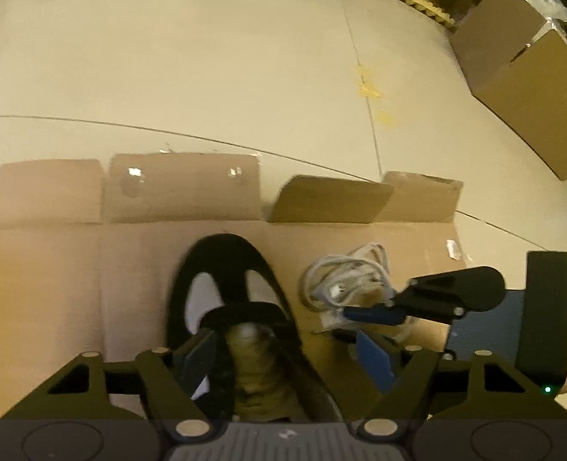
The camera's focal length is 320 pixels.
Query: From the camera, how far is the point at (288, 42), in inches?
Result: 18.8 inches.
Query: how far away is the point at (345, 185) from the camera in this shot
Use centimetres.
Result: 29.9 centimetres.
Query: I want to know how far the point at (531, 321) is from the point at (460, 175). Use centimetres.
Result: 41.2 centimetres.
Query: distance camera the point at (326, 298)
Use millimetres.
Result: 300 millimetres.
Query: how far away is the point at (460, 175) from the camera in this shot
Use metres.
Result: 0.507 metres.
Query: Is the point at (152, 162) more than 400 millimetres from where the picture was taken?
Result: No.
